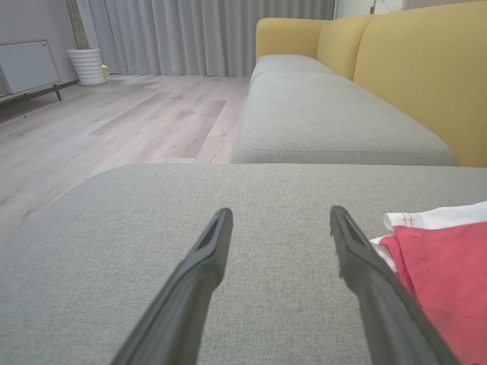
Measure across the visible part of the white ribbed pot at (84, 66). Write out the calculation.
Actual size ≈ 28.1 cm
Edge pixels: (75, 69), (102, 63)
Size in the image = √((102 − 75)² + (69 − 63)²) = 28 px
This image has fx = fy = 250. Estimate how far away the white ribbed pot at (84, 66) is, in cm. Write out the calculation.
Depth = focal length × actual size ÷ size in the image = 250 × 28.1 ÷ 28 = 250.9 cm
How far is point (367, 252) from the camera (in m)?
0.079
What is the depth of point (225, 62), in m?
3.364
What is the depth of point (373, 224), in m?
0.273
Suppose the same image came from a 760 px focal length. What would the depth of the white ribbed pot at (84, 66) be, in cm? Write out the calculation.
Depth = focal length × actual size ÷ size in the image = 760 × 28.1 ÷ 28 = 762.7 cm
